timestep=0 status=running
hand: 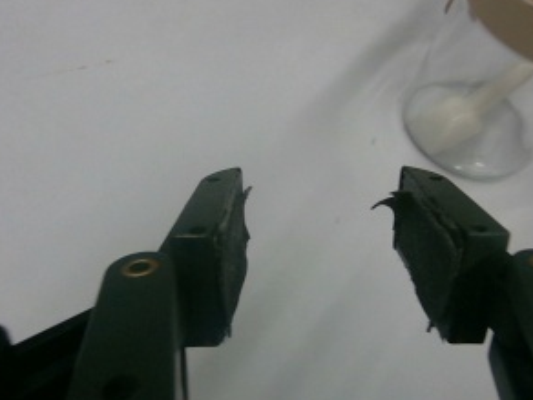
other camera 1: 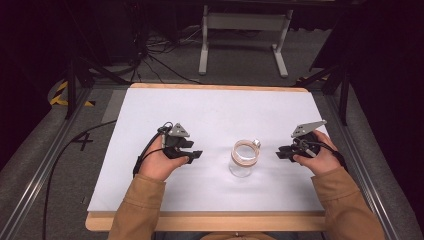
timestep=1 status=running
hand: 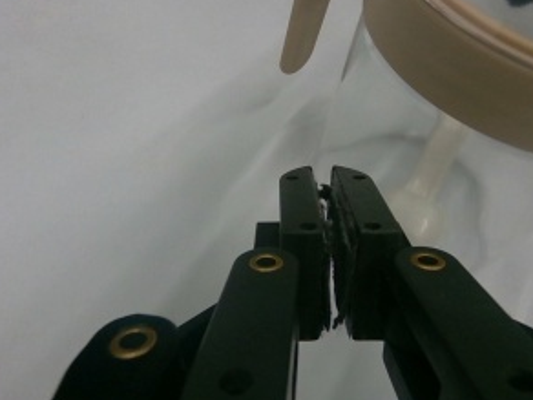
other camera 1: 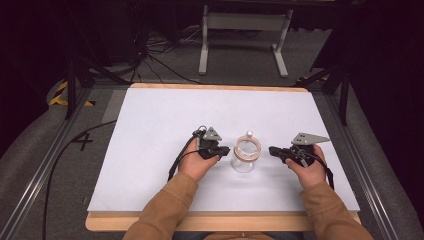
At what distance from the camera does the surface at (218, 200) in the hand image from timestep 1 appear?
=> 6.0 in
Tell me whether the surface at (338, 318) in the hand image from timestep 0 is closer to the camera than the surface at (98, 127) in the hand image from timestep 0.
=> yes
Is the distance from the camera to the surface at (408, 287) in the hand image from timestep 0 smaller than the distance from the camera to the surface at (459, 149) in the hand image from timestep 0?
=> yes
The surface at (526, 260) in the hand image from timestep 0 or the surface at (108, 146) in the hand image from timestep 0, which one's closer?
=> the surface at (526, 260) in the hand image from timestep 0
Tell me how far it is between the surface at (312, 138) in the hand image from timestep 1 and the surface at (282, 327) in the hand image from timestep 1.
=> 5.0 in
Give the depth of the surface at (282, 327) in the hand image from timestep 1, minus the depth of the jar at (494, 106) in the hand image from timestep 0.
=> -5.0 in
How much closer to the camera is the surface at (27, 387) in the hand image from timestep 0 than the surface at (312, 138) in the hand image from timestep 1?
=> 4.5 in
